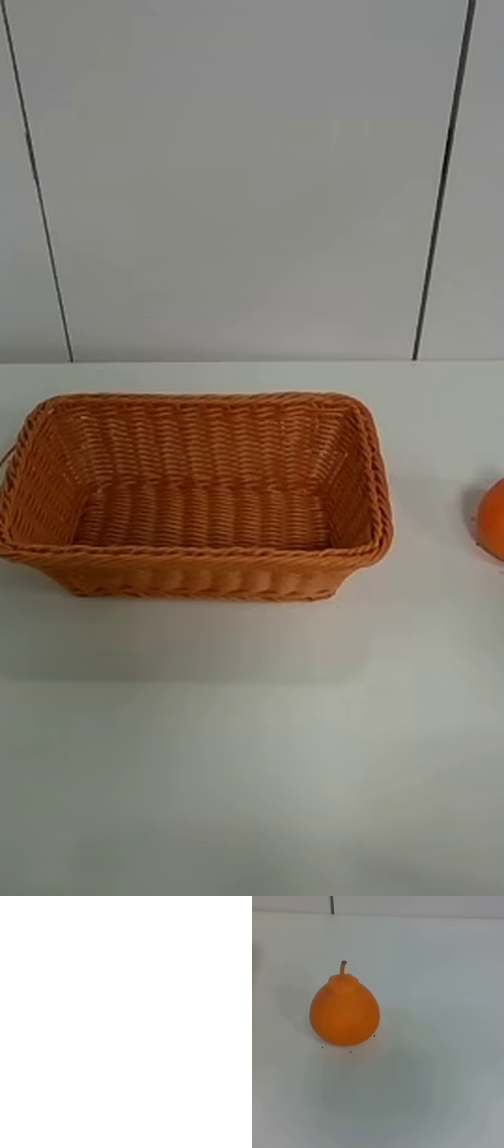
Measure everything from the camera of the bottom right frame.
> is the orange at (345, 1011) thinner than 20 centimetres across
Yep
